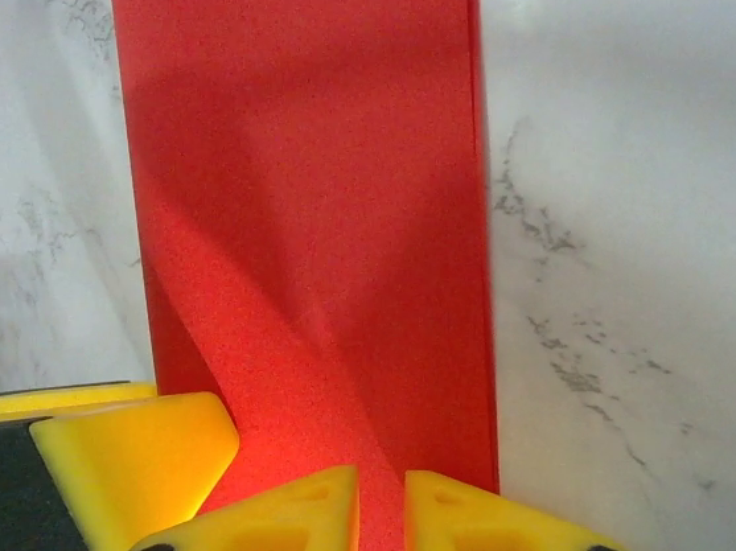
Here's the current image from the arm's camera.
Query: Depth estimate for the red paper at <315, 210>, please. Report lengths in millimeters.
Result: approx. 101 mm
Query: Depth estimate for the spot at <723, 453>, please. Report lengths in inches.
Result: approx. 2.3 in
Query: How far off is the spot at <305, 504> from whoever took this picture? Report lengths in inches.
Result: approx. 2.9 in
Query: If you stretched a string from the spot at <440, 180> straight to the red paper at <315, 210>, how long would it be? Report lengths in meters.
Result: approx. 0.029 m
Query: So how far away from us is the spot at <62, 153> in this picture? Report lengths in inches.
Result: approx. 8.7 in
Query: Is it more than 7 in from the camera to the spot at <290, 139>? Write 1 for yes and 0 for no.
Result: 0
